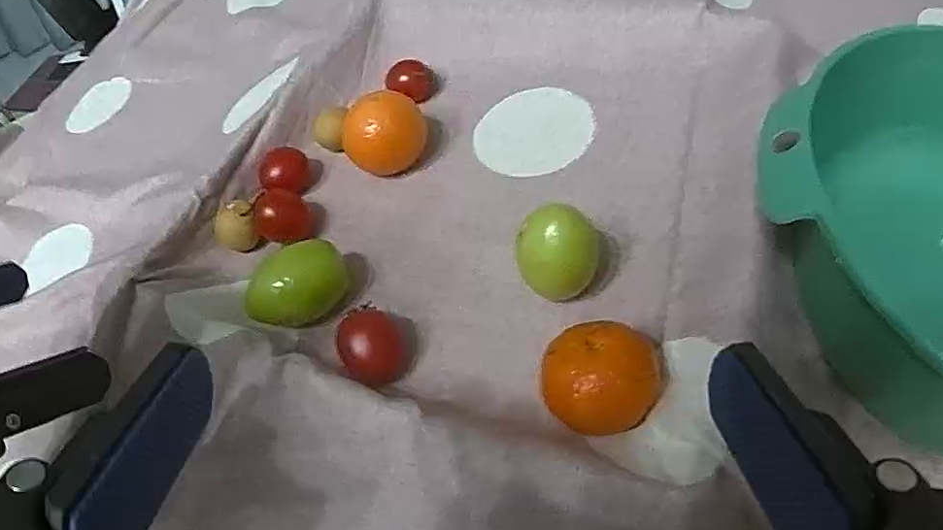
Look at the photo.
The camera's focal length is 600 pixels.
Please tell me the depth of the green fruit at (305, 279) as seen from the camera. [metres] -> 0.254
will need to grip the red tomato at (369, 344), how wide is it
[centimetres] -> 2.7
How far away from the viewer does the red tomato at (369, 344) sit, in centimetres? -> 23.3
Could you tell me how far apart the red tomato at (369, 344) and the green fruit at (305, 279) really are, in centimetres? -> 4.5
